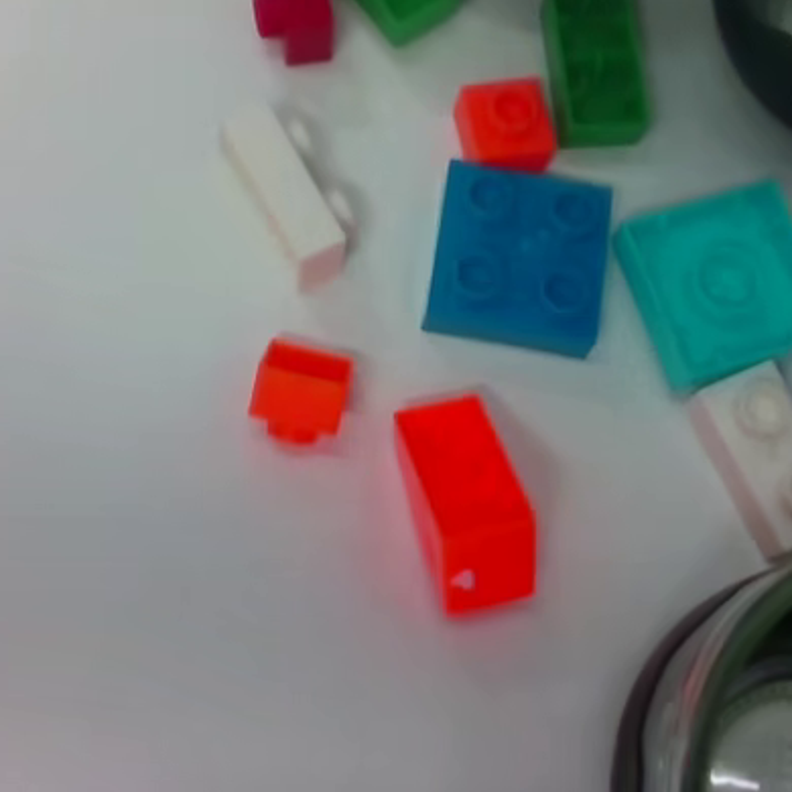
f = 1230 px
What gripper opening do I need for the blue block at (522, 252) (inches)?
The estimated width of the blue block at (522, 252) is 1.2 in.
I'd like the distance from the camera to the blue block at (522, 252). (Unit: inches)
The photo places the blue block at (522, 252) at a depth of 8.8 in.
